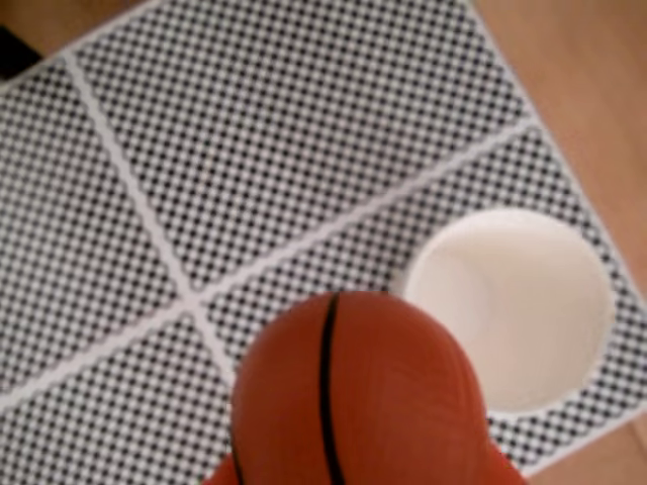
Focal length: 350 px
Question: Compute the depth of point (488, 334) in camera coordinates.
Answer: 215 millimeters

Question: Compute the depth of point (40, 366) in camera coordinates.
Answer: 246 millimeters

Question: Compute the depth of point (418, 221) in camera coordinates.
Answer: 242 millimeters

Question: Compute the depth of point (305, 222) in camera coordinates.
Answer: 246 millimeters

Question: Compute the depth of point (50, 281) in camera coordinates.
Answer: 249 millimeters

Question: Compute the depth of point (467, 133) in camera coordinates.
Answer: 244 millimeters

